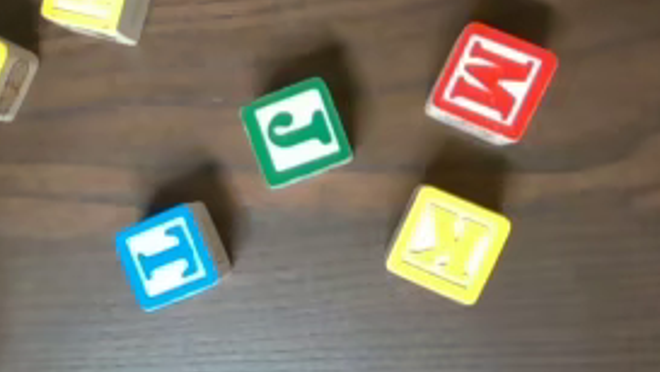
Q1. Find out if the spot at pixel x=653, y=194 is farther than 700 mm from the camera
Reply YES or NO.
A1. NO

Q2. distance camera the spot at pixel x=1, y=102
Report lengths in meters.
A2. 0.286 m

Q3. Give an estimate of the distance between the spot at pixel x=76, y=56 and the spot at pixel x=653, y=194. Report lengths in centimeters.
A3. 21.4 cm

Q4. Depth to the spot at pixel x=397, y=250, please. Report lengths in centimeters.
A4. 26.8 cm

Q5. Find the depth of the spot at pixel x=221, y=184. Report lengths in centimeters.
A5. 30.0 cm

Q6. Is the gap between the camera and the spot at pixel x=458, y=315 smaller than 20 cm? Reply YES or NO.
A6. NO

